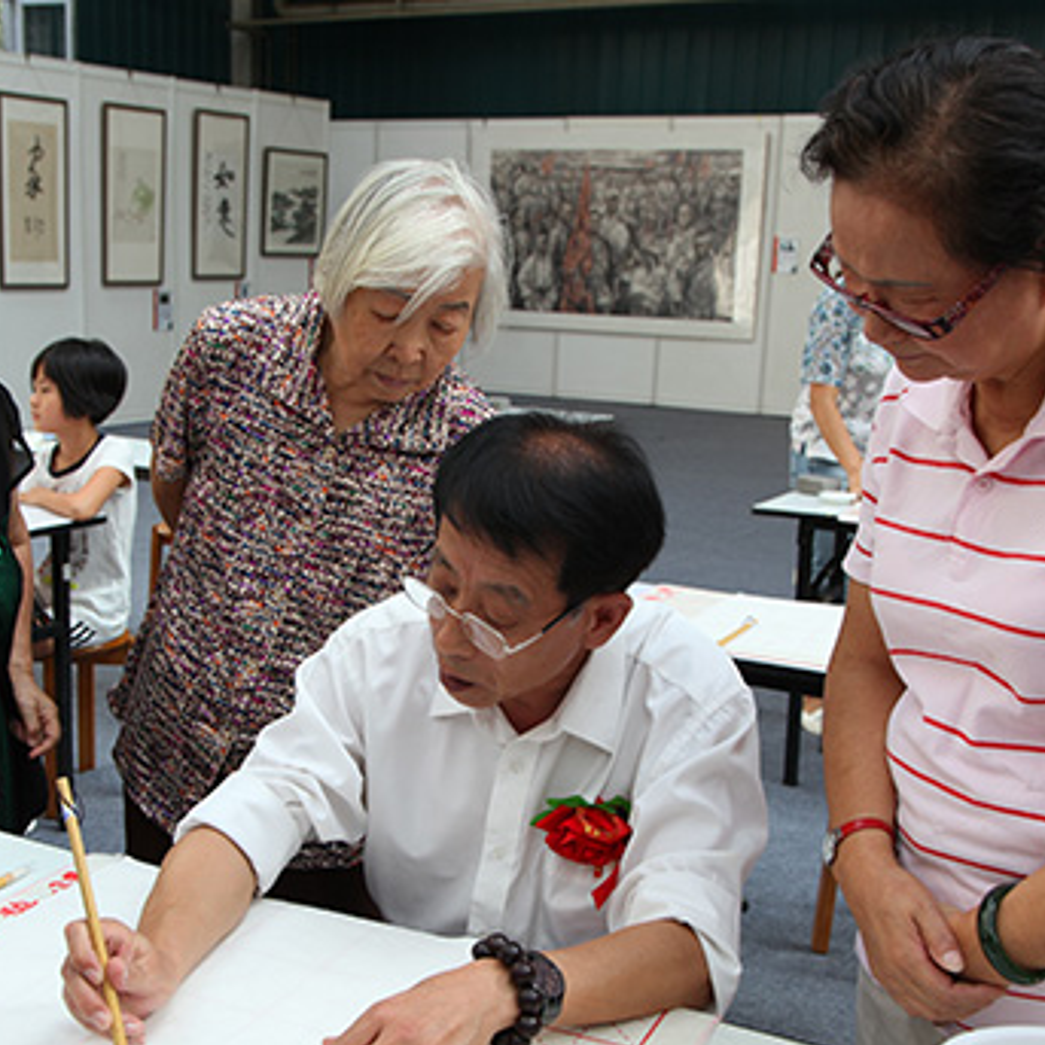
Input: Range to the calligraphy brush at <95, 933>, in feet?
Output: It's roughly 5.0ft from the lens.
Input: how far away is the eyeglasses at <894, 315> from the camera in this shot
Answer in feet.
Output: Roughly 4.7ft from the viewpoint.
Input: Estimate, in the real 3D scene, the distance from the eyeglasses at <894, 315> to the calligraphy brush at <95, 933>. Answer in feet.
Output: Approximately 2.5ft.
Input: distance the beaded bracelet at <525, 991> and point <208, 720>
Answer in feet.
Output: approx 2.3ft
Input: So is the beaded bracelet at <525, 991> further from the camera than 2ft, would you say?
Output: yes
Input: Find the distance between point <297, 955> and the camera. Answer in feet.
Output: It's about 5.5ft away.
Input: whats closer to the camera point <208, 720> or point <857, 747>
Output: Point <857, 747> is nearer.
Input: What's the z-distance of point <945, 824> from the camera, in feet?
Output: 5.1ft from the camera.
